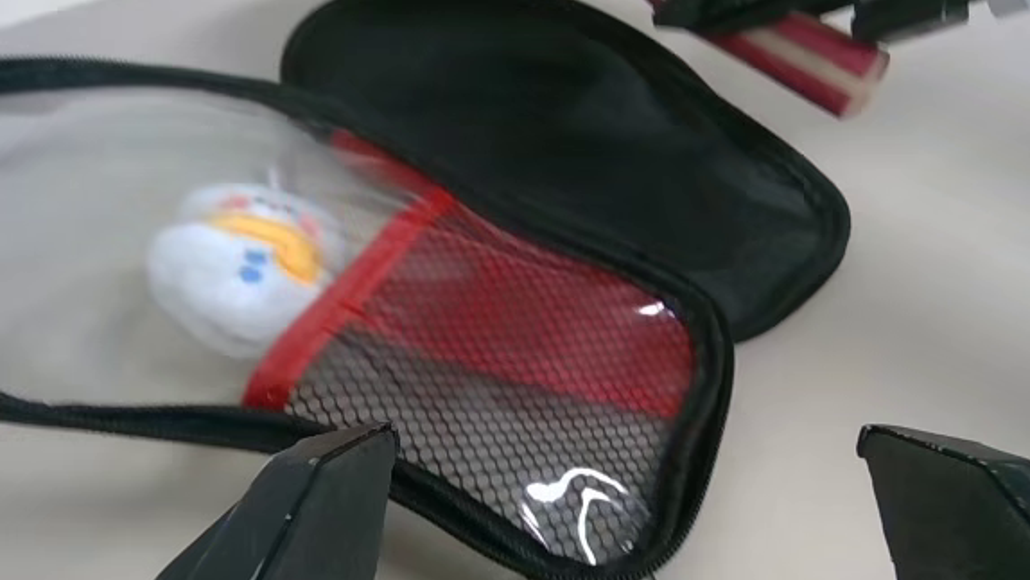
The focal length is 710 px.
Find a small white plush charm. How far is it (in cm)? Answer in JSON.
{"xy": [253, 250], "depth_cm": 19.5}
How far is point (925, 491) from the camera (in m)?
0.088
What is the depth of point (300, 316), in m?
0.181
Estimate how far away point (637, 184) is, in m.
0.287
